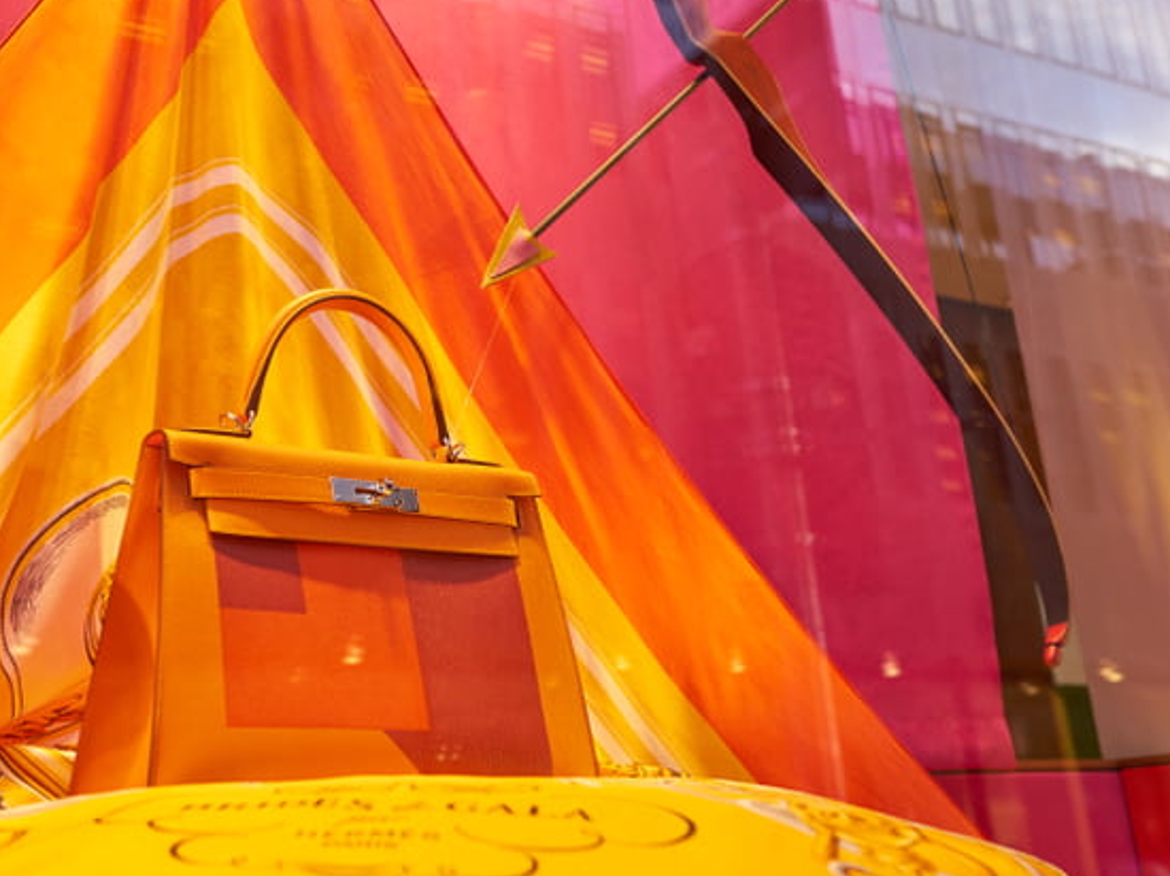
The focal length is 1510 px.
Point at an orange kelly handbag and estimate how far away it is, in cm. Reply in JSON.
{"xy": [328, 609], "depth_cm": 87.4}
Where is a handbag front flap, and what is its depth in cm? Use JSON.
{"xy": [354, 496], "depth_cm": 90.2}
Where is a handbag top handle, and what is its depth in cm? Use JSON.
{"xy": [371, 315], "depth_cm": 96.9}
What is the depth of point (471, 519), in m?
0.940
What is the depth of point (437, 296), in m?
1.233
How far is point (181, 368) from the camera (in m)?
1.104
